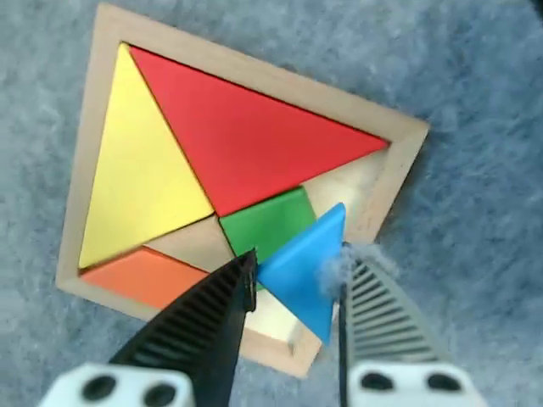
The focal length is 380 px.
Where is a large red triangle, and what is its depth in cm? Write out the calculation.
Position in the image: (255, 140)
Opposite edges: (215, 211), (259, 93)
Span in pixels = √((259 − 215)² + (211 − 93)²) = 126 px
Actual span ≈ 4.8 cm
Depth = focal length × actual span ÷ span in pixels = 380 × 4.8 ÷ 126 = 14.5 cm
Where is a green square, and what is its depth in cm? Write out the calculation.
Position in the image: (271, 224)
Opposite edges: (230, 244), (313, 211)
Span in pixels = √((313 − 230)² + (244 − 211)²) = 89 px
Actual span ≈ 3.6 cm
Depth = focal length × actual span ÷ span in pixels = 380 × 3.6 ÷ 89 = 15.4 cm
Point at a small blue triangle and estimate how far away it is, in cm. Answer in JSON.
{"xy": [306, 268], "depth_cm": 12.4}
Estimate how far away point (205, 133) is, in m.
0.141
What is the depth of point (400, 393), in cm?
7.0
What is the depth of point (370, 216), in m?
0.146
